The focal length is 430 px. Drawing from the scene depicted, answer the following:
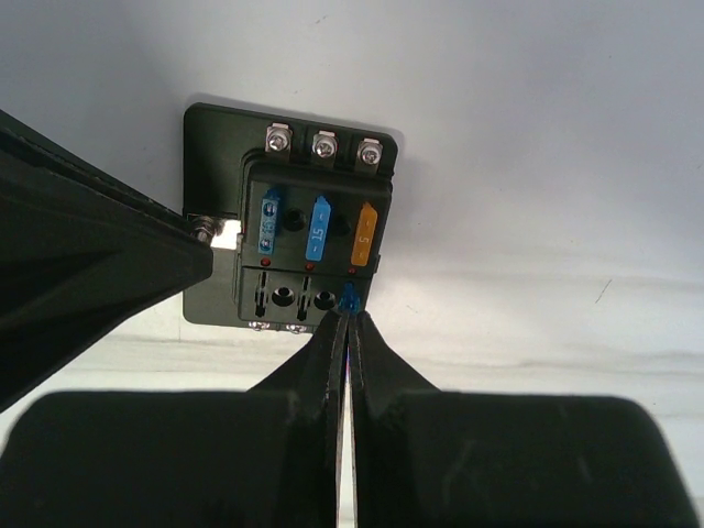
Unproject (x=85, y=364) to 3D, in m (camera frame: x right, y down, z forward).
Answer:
(-0.117, 0.042, 0.186)

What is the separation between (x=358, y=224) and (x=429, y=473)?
115mm

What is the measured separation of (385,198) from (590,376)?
162 millimetres

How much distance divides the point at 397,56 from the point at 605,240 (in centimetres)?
11.8

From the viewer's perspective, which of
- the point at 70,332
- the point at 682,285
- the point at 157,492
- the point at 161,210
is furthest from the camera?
the point at 682,285

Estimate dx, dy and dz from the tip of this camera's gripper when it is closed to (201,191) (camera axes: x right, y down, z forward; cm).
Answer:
(-4.8, -4.4, 0.2)

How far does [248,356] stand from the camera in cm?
19.4

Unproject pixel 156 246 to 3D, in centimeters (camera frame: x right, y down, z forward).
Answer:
(-5.6, -0.6, 12.1)

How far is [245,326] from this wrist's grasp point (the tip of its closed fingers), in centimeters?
5.1

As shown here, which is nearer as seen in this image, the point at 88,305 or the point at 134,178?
the point at 88,305

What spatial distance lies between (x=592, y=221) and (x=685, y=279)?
0.212 feet

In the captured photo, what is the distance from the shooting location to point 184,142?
0.468 feet

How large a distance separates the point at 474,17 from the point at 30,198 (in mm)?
132

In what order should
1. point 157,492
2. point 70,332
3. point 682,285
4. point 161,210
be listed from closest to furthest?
1. point 157,492
2. point 70,332
3. point 161,210
4. point 682,285

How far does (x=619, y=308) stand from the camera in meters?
0.20

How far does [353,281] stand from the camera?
155mm

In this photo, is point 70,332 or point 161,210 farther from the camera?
point 161,210

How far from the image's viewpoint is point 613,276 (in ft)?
0.64

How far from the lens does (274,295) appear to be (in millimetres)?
156

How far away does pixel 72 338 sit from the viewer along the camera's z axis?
115 mm

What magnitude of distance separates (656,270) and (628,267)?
0.01 metres

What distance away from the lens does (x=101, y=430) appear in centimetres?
3.1

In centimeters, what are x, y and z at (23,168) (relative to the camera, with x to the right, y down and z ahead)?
(-6.6, -1.9, 8.5)

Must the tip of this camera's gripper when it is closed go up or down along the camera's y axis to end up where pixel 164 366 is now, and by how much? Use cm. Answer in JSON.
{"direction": "down", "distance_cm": 2.7}

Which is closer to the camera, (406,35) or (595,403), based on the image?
(595,403)

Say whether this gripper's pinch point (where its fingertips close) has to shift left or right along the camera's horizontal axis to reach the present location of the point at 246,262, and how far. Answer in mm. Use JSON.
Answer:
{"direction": "left", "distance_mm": 31}

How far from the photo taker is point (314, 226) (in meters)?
0.14
